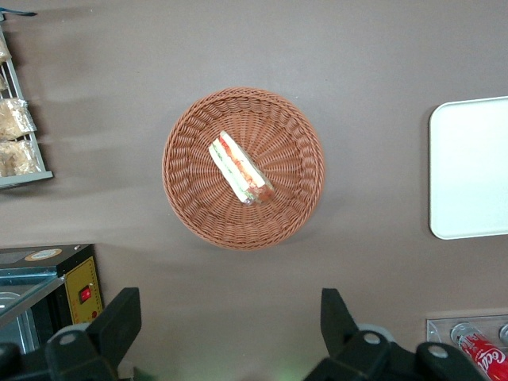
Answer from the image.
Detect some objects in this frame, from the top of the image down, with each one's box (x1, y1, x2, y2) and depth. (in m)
gray wire rack: [0, 13, 53, 188], 0.584 m
round wicker basket: [163, 87, 324, 250], 0.581 m
white tray: [429, 97, 508, 240], 0.598 m
plastic-wrapped bread: [0, 98, 36, 140], 0.568 m
plastic-wrapped bread: [209, 131, 275, 205], 0.492 m
plastic-wrapped bread: [0, 140, 41, 177], 0.584 m
black yellow toaster machine: [0, 244, 103, 353], 0.497 m
red soda can: [451, 323, 508, 381], 0.618 m

